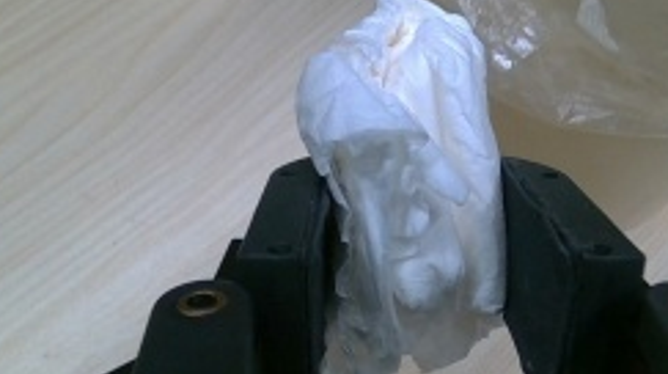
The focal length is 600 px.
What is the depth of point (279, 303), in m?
0.075
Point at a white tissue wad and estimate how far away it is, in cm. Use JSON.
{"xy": [391, 89], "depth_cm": 9.5}
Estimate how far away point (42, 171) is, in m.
0.253
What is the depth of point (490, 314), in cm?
9.6
